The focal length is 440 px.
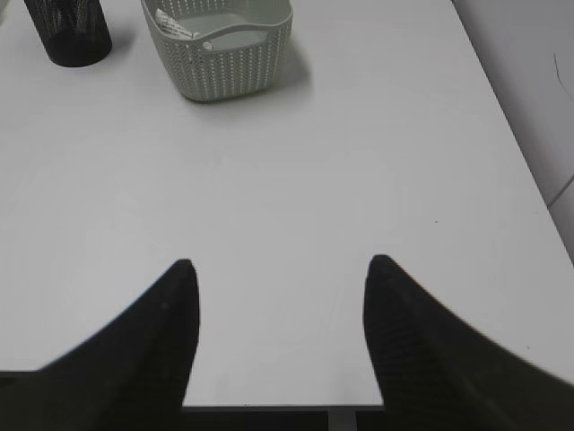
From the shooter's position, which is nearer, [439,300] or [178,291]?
[178,291]

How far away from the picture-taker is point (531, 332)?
347 millimetres

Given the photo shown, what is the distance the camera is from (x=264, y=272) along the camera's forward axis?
14.60 inches

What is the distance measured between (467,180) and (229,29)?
0.914ft

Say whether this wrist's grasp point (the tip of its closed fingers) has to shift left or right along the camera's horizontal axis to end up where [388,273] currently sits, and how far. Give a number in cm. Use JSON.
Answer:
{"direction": "right", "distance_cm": 2.5}

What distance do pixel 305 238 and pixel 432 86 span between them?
0.872 feet

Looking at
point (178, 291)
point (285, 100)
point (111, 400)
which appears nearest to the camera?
point (111, 400)

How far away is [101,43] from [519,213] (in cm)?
50.1

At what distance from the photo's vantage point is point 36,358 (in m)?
0.324

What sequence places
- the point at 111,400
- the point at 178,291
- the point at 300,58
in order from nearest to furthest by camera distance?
the point at 111,400 → the point at 178,291 → the point at 300,58

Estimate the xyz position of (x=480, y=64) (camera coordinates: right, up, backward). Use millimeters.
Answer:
(238, 168, -553)

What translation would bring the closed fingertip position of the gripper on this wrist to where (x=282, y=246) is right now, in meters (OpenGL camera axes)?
(-0.005, -0.017, -0.266)

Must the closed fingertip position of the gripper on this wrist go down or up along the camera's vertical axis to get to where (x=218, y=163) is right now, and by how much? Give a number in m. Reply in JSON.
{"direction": "up", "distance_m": 0.061}

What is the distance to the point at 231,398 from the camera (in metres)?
0.312

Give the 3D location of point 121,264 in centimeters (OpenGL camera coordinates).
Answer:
(-14.1, -5.5, -37.3)

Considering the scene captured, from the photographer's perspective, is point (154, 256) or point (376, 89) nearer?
point (154, 256)

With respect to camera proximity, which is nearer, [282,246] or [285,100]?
[282,246]

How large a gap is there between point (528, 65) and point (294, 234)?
319mm

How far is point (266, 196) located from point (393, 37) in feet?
1.018

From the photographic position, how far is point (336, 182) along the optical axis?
1.420 ft

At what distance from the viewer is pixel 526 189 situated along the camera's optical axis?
17.10 inches

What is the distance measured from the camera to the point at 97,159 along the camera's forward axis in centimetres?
44.4

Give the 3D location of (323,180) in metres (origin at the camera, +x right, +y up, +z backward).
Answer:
(0.034, 0.018, -0.434)

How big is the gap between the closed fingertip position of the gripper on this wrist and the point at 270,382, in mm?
225

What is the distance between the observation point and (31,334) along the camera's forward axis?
335 mm

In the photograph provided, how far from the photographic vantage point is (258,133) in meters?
0.473

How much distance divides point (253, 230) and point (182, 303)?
11.67 inches
